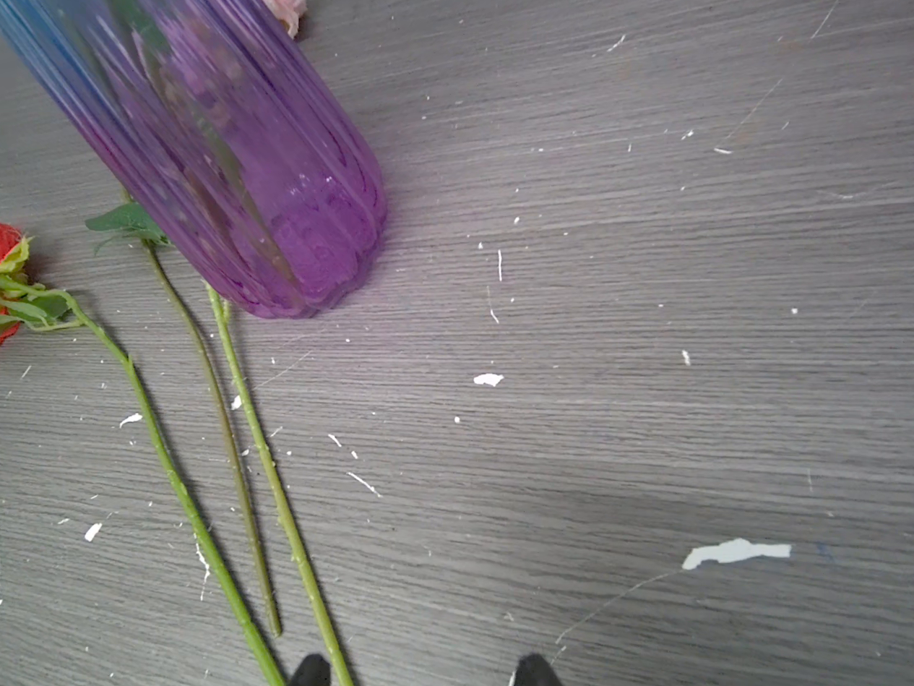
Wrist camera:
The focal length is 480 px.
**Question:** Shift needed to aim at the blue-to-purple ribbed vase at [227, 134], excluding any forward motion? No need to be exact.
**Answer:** Roughly 7 centimetres left and 9 centimetres up.

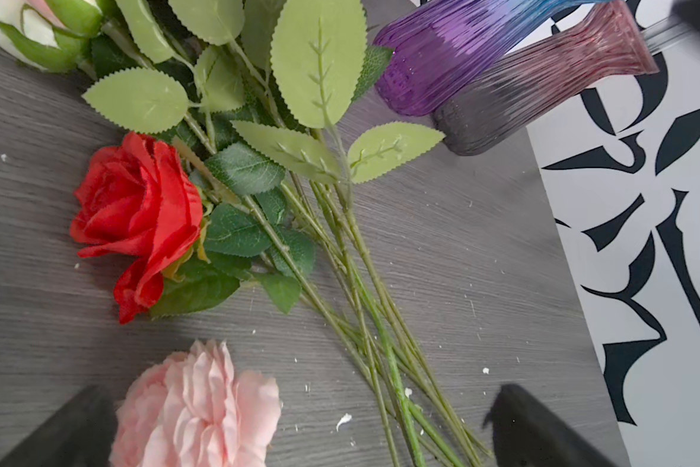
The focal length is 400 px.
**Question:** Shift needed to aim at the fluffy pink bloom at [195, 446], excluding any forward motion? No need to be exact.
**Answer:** Roughly 4 centimetres left and 6 centimetres down.

